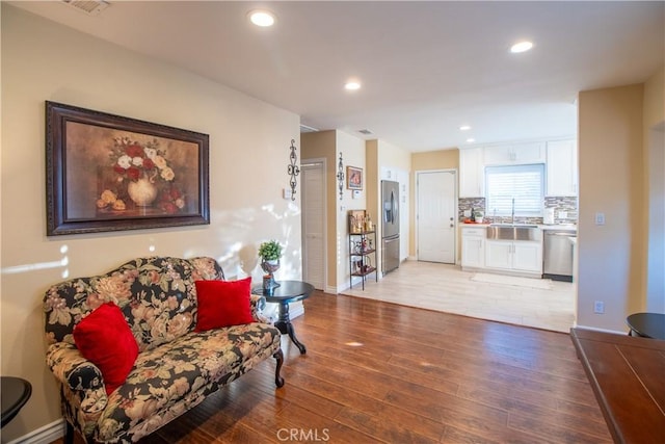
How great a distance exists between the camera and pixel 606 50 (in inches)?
92.0

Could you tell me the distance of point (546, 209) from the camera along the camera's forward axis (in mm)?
5797

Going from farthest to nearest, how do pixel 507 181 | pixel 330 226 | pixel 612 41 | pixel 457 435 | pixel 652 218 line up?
pixel 507 181
pixel 330 226
pixel 652 218
pixel 612 41
pixel 457 435

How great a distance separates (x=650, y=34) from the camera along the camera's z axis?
2121 millimetres

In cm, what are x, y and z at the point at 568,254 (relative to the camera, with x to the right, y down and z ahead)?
(399, 54, 529)

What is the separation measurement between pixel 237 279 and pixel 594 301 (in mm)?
3651

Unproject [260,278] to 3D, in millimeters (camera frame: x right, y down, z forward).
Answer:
(-777, 604, 3377)

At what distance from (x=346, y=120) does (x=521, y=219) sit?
418 cm

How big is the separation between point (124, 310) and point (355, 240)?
12.0 feet

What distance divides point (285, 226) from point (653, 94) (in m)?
3.76

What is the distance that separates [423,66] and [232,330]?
2.55 metres

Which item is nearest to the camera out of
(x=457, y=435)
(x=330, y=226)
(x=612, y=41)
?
(x=457, y=435)

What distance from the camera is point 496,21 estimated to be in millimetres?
1943

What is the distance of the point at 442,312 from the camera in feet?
12.9

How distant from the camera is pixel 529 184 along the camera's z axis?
5.98 meters

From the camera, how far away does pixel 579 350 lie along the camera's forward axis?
1.28m

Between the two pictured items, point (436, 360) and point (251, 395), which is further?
point (436, 360)

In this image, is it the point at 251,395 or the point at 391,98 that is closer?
the point at 251,395

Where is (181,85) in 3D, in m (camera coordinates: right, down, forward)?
(-1.26, -1.13, 2.61)

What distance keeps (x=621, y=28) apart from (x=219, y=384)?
3.43 meters

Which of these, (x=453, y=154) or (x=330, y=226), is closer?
(x=330, y=226)

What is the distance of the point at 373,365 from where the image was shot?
268 centimetres

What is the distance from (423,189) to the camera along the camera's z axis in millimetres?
7090
